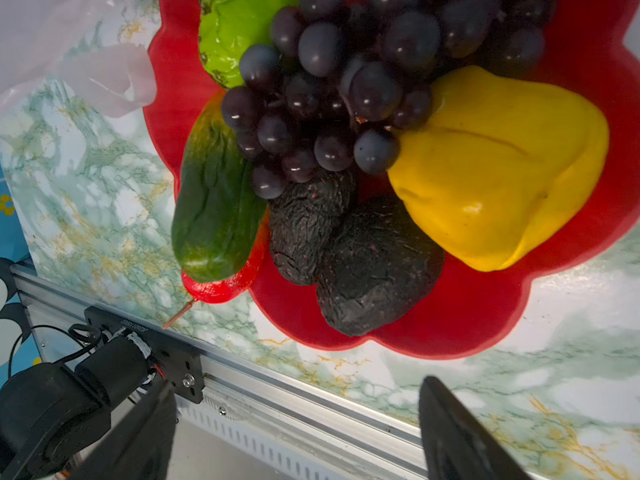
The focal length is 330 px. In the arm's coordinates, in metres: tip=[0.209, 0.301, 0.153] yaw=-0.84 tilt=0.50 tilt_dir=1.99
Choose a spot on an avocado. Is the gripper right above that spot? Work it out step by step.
Avocado: at (382, 260)
Spot straight below the gripper: (365, 272)
Gap right in the image ~ 0.007 m
Gap up in the image ~ 0.005 m
Image right, in the arm's axes = (cos(yaw), sin(yaw)) = (cos(-0.84), sin(-0.84)) = (0.667, -0.745)
Image up, in the arm's axes = (-sin(yaw), cos(yaw)) = (0.745, 0.667)
Move = gap right * image right + gap up * image up = 0.007 * (0.667, -0.745) + 0.005 * (0.745, 0.667) = (0.008, -0.002) m
New position = tip + move = (0.209, 0.301) + (0.008, -0.002) = (0.217, 0.299) m
Length of the move = sqrt(0.008**2 + (-0.002)**2) = 0.008 m
Lined up (within 0.02 m)? 0.008 < 0.02, so yes
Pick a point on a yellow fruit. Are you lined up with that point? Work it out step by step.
Yellow fruit: at (494, 174)
Spot straight below the gripper: (365, 272)
Gap right in the image ~ 0.044 m
Gap up in the image ~ 0.054 m
Image right, in the arm's axes = (cos(yaw), sin(yaw)) = (cos(-0.84), sin(-0.84)) = (0.667, -0.745)
Image up, in the arm's axes = (-sin(yaw), cos(yaw)) = (0.745, 0.667)
Move = gap right * image right + gap up * image up = 0.044 * (0.667, -0.745) + 0.054 * (0.745, 0.667) = (0.070, 0.003) m
New position = tip + move = (0.209, 0.301) + (0.070, 0.003) = (0.279, 0.304) m
Length of the move = sqrt(0.070**2 + 0.003**2) = 0.070 m
Lined up (within 0.02 m)? 0.070 >= 0.02, so no
